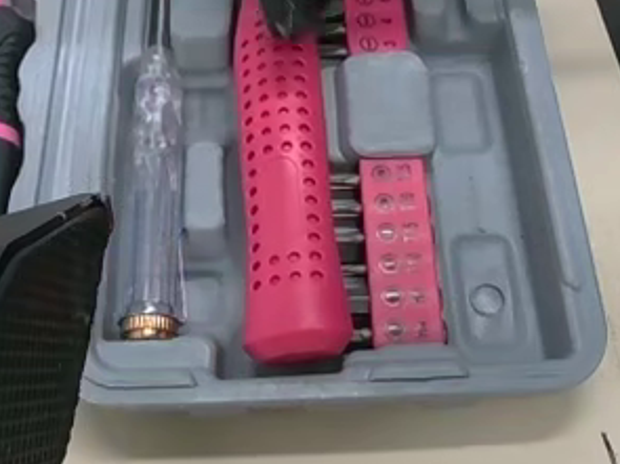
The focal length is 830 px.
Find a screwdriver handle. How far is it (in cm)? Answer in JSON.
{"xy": [299, 322], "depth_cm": 17.6}
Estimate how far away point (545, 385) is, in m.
0.172
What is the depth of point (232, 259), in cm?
19.1
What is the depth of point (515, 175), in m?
0.201
